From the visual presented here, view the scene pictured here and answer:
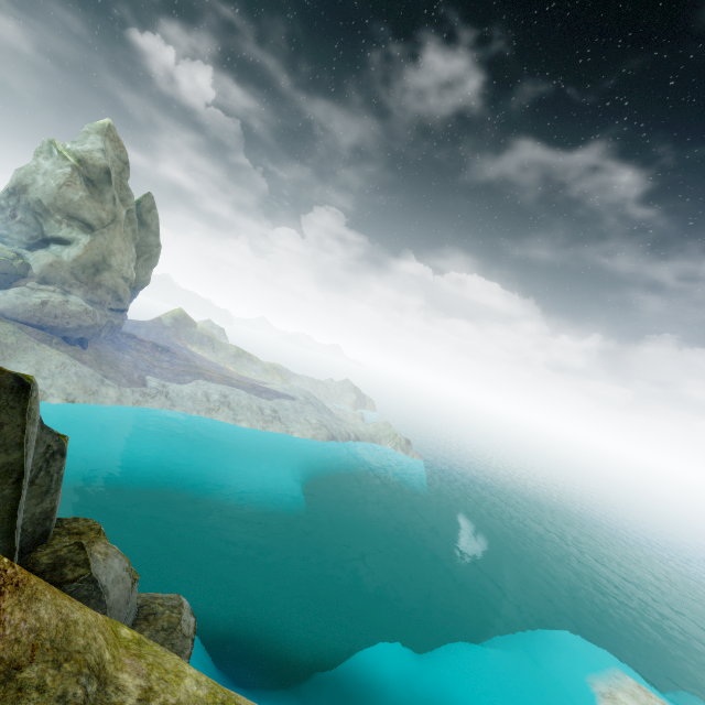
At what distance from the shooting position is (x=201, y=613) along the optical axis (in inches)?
1136

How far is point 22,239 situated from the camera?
43.6 meters

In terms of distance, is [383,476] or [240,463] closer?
[240,463]

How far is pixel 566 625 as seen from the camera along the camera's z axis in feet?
150

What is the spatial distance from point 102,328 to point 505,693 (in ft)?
168

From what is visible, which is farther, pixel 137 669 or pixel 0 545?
pixel 0 545

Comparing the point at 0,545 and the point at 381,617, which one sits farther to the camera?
the point at 381,617

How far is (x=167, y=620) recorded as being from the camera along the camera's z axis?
1337 centimetres

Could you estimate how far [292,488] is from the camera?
1521 inches

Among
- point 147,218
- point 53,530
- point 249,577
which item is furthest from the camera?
point 147,218

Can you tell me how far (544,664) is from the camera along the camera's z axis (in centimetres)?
2236

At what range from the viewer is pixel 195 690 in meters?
6.82

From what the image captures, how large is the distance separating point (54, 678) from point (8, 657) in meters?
0.68

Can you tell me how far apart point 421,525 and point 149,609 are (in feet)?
155

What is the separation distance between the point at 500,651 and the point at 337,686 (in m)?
11.3

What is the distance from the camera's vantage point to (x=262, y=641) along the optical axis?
2820cm

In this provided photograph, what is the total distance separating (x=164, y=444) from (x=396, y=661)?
28.7 m

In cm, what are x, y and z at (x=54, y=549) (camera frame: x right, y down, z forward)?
(-864, 570, 1023)

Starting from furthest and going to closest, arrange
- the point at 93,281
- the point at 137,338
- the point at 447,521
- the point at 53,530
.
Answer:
the point at 447,521 → the point at 137,338 → the point at 93,281 → the point at 53,530

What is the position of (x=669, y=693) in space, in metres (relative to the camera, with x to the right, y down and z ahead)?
(23.98, 25.81, 26.69)

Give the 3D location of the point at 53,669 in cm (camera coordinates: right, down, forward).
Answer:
(-423, 447, 498)

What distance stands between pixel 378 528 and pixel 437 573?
10.2 m

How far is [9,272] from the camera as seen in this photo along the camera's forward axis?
37969 mm
